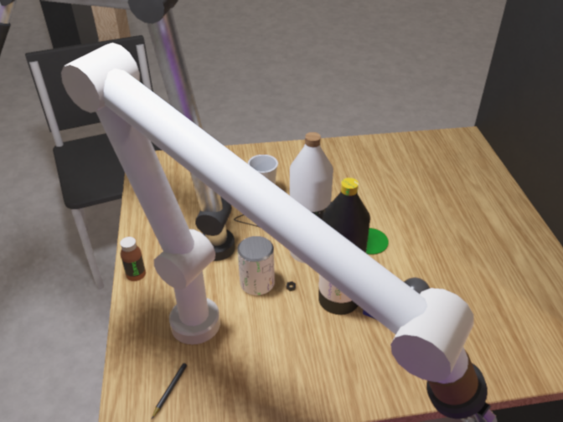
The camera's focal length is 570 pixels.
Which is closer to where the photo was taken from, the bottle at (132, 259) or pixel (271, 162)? the bottle at (132, 259)
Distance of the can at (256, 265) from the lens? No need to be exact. 114 cm
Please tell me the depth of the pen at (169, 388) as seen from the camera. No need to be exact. 103 cm
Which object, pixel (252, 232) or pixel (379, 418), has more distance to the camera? pixel (252, 232)
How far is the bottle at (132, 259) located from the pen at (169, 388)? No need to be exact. 29 cm
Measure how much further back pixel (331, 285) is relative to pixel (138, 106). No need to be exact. 32 cm
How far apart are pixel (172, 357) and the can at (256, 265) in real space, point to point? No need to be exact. 24 cm
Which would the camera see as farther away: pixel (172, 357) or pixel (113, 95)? pixel (172, 357)
